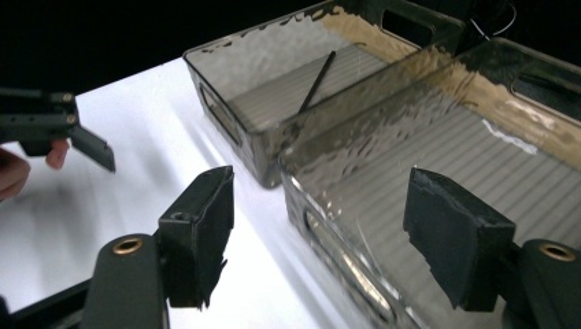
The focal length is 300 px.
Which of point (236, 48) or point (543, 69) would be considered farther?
point (236, 48)

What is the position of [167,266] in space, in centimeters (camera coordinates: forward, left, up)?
(6.8, 2.8, -2.3)

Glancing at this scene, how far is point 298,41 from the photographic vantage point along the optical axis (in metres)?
0.385

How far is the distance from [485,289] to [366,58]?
392 millimetres

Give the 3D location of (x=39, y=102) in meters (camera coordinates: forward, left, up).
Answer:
(0.231, 0.196, 0.049)

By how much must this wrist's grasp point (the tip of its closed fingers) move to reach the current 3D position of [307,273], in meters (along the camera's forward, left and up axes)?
(0.118, -0.005, -0.078)

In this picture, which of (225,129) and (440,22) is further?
(440,22)

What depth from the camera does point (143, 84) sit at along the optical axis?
422 mm

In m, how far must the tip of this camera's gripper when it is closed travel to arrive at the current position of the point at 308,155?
0.116

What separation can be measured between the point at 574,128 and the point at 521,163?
0.052 metres

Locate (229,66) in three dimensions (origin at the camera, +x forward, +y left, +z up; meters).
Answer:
(0.351, 0.071, 0.116)

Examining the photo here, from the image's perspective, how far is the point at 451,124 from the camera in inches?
12.62

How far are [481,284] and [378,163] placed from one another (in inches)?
9.03

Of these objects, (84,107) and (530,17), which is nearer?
(84,107)

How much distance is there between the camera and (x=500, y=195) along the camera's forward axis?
0.260 metres

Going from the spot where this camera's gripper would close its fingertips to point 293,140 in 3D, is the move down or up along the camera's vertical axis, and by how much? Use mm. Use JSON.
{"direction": "up", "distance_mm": 27}

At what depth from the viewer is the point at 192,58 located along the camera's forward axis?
317mm

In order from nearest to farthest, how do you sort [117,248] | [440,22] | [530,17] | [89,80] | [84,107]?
[117,248] < [440,22] < [84,107] < [89,80] < [530,17]

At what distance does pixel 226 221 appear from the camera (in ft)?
0.290

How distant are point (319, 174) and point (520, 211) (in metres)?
0.170

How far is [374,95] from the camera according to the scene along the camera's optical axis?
28.4cm

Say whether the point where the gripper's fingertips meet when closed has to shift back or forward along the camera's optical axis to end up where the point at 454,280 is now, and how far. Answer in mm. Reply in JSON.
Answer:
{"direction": "back", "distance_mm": 37}

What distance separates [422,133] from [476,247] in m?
0.272

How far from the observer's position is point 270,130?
0.752 feet

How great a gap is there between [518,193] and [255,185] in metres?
0.236

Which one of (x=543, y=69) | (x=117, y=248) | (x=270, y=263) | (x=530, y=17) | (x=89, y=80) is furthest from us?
(x=530, y=17)

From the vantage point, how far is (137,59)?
494 mm
